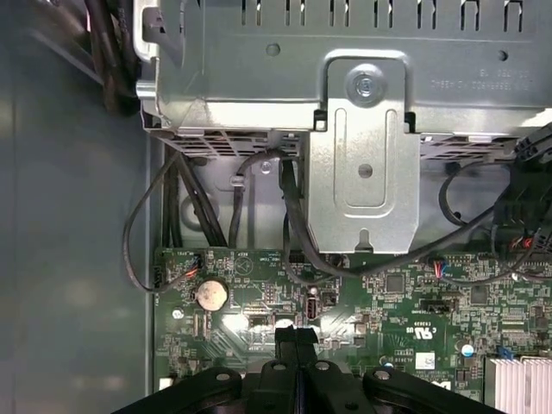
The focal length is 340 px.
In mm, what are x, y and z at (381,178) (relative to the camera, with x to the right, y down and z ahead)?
(46, -14, 149)

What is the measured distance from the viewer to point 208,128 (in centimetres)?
15.1

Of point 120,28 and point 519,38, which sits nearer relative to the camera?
point 120,28

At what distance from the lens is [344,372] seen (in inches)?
4.44

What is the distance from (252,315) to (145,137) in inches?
5.41

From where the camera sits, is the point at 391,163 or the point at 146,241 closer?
the point at 391,163

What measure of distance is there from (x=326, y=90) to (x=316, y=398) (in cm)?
12.0

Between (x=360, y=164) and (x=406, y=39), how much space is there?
0.192 feet

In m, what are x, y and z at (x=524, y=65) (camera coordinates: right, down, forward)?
(0.111, -0.065, 0.150)

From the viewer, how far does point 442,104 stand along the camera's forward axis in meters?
0.150

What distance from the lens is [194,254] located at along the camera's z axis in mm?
231

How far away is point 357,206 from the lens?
5.86 inches

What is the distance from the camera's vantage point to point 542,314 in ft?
0.770

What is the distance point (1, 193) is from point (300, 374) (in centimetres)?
11.6

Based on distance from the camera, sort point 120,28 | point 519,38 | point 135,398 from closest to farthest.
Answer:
point 120,28 < point 519,38 < point 135,398

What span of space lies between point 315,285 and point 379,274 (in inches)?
1.78

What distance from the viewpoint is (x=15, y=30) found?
112 millimetres

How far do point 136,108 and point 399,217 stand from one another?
14.3 cm

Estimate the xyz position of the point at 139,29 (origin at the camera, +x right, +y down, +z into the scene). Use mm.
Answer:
(-36, -48, 89)

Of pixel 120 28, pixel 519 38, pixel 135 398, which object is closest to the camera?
pixel 120 28

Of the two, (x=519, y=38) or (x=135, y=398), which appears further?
(x=135, y=398)

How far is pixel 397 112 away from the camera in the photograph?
0.149 meters

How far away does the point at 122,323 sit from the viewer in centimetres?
19.2
